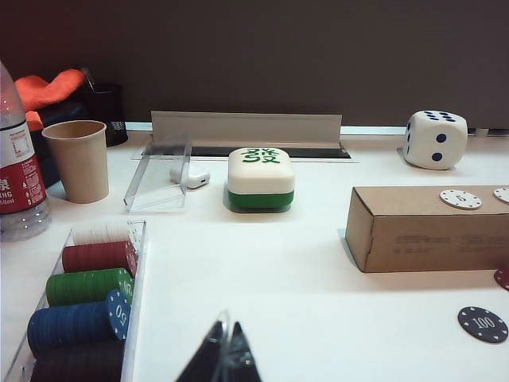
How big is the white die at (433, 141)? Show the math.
Actual size ~ 10.3 cm
Endpoints: (428, 168), (440, 111)
Size in the image = sqrt((440 - 428)**2 + (168 - 111)**2) = 58 px
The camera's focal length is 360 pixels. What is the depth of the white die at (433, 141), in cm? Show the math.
Depth = focal length * actual size / size in the image = 360 * 10.3 / 58 = 63.9 cm
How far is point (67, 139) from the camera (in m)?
0.432
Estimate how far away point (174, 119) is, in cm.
70.2
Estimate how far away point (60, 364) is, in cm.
23.1
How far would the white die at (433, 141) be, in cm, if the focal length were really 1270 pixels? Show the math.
Depth = focal length * actual size / size in the image = 1270 * 10.3 / 58 = 225.5 cm
